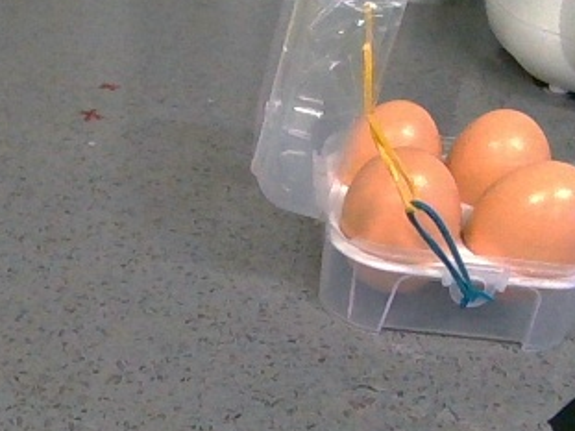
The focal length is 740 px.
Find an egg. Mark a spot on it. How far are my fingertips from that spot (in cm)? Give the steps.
Where the fingertips would meet: at (255, 406), depth ≈ 10.2 cm
Egg: at (538, 213), depth ≈ 24.8 cm
Ahead = object depth - fingertip depth = 24.8 - 10.2 = 14.6 cm
Right of the fingertips ≈ 10.9 cm
Down from the fingertips ≈ -3.4 cm
Total distance = √(ahead² + right² + down²) = √(14.6² + 10.9² + (-3.4)²) = 18.5 cm
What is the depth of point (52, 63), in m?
0.501
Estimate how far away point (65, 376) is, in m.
0.243
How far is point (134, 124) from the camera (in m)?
0.422
